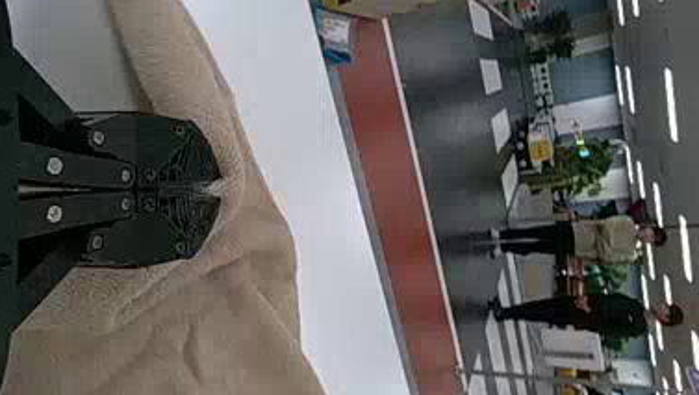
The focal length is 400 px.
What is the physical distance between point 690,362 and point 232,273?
10469 millimetres

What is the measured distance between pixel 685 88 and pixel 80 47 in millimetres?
7885

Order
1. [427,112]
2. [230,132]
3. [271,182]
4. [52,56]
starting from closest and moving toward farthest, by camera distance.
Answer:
[52,56], [230,132], [271,182], [427,112]

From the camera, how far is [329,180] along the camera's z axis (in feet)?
1.637

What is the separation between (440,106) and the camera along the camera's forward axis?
3902 millimetres

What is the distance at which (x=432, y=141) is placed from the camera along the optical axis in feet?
11.684

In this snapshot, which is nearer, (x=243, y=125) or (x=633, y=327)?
(x=243, y=125)

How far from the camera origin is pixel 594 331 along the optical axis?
4.151 metres

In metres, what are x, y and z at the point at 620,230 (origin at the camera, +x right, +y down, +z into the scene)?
(2.930, 0.361, 4.285)

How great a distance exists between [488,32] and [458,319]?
227.86 inches

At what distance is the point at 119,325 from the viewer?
251 mm

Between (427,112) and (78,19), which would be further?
(427,112)

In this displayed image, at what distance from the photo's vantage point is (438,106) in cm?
385.9

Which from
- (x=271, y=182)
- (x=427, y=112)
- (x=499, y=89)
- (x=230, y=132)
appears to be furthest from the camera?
(x=499, y=89)

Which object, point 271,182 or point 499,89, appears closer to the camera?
point 271,182

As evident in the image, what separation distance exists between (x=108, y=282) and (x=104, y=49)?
0.540 ft

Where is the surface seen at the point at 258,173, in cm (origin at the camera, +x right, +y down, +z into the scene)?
(-8.5, -2.3, 37.6)

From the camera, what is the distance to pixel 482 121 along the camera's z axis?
578.4 cm

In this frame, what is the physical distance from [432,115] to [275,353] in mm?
3522

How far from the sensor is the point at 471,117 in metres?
5.145

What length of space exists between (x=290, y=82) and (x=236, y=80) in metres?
0.083

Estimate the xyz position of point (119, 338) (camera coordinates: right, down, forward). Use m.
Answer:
(-0.146, 0.089, 0.256)

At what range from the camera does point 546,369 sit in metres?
6.866
